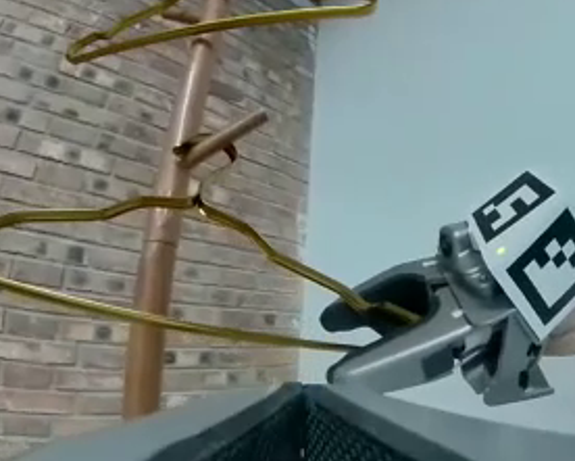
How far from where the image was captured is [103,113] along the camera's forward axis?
0.710 meters

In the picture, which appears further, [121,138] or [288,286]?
[288,286]

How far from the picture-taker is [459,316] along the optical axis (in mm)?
185

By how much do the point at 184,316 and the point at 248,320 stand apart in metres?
0.195

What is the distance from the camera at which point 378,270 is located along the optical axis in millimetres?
810

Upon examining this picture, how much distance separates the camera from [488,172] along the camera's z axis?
623mm

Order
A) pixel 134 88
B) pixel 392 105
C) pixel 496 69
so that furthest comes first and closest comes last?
pixel 392 105, pixel 134 88, pixel 496 69

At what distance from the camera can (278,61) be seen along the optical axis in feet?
3.648

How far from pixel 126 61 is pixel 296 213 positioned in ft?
2.286

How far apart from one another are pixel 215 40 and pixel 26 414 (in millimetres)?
795

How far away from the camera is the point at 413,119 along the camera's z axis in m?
0.814

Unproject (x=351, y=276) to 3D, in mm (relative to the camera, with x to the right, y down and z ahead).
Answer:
(181, 131, 878)

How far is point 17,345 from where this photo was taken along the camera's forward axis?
0.526m

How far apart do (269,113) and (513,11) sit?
0.793m

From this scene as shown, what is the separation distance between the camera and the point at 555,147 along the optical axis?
0.509m

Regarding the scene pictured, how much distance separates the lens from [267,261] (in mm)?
956

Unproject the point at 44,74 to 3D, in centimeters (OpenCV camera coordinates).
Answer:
(-59.8, -38.7, 62.2)

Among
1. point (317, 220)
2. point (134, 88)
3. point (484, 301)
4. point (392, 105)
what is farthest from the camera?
point (317, 220)

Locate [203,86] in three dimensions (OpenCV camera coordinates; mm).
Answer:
(-89, -151, 309)

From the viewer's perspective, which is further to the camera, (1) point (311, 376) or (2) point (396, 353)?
(1) point (311, 376)

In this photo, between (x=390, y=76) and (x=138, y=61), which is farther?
(x=390, y=76)

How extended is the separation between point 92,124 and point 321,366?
2.999ft

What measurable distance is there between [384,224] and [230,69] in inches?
27.64
